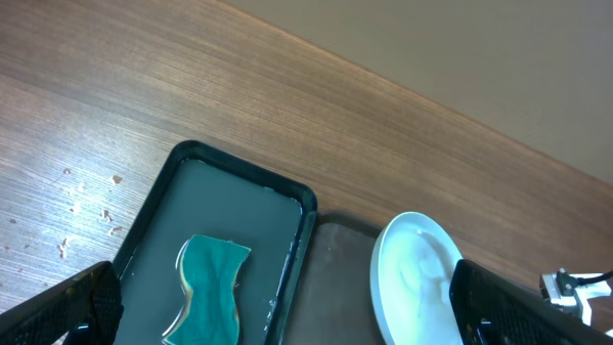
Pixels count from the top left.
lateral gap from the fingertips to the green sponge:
8.1 centimeters left.
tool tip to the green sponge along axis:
20.7 centimeters.
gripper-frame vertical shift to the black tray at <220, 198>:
15.2 centimeters down.
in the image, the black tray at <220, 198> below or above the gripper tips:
Above.
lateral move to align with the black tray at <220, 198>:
8.2 centimeters left.
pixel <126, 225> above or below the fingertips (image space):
Above.
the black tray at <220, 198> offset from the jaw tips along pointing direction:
28.1 centimeters.
